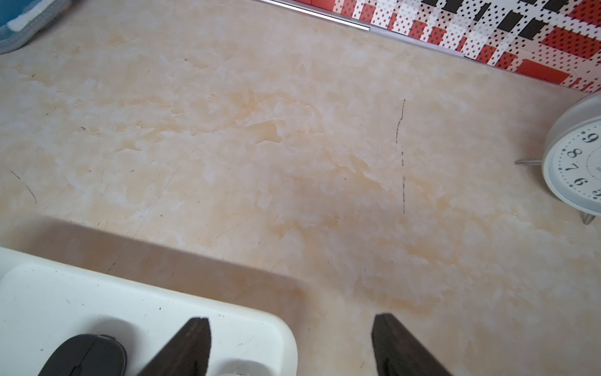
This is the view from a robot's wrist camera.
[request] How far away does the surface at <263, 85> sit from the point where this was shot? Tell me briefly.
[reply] It's about 0.31 m away.
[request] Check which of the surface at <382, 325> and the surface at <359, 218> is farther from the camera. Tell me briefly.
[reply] I think the surface at <359, 218>.
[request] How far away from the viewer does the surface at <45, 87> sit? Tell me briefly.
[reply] It's 0.27 m away.
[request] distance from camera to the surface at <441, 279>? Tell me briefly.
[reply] 0.25 m or so.
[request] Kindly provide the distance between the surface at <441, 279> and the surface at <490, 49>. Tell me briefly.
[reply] Somewhere around 0.36 m.
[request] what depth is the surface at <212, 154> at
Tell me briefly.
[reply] Roughly 0.27 m from the viewpoint.
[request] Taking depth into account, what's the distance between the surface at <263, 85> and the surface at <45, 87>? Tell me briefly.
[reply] ~0.26 m
